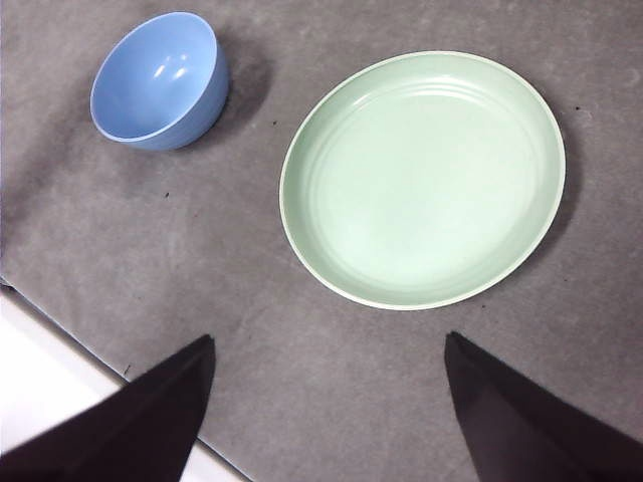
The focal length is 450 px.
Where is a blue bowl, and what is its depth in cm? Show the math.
Pixel: (159, 81)
Edge pixels: (93, 81), (228, 81)
Apparent size = 228 - 93 = 135 px
True size ~ 13.1 cm
Depth = focal length * true size / apparent size = 450 * 13.1 / 135 = 43.7 cm
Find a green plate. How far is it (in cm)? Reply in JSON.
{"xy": [422, 180], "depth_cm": 34.4}
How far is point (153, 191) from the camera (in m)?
0.44
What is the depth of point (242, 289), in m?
0.37
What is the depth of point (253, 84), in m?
0.44
